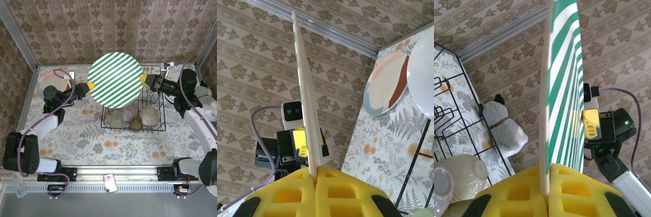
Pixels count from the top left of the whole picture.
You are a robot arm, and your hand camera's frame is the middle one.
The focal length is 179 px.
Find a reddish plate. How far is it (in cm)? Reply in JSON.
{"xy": [387, 85], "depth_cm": 65.9}
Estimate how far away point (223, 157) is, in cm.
76.4
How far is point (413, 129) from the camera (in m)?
0.482
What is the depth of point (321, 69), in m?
0.847
